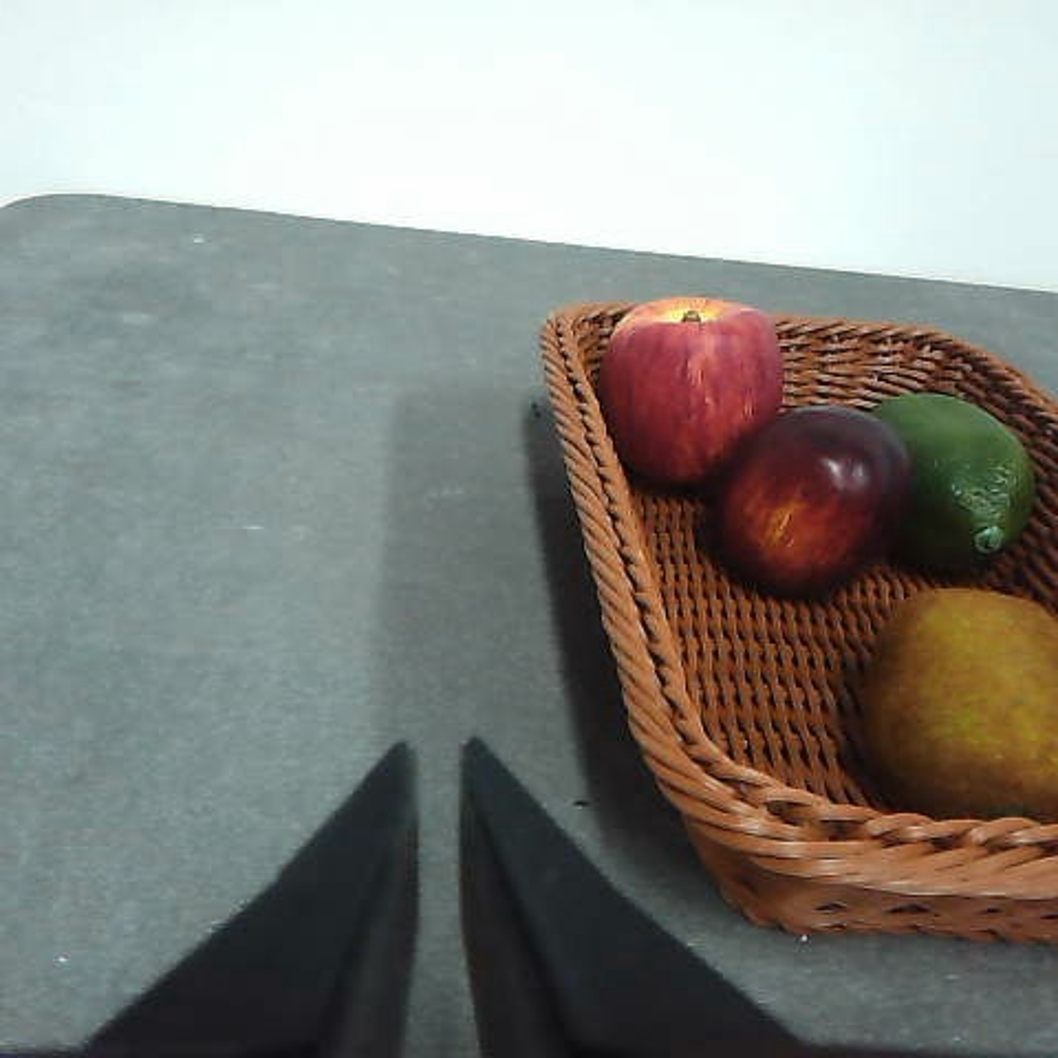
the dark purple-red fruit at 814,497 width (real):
55 millimeters
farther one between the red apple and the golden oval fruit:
The red apple
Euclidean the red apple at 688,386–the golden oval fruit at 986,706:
159 millimeters
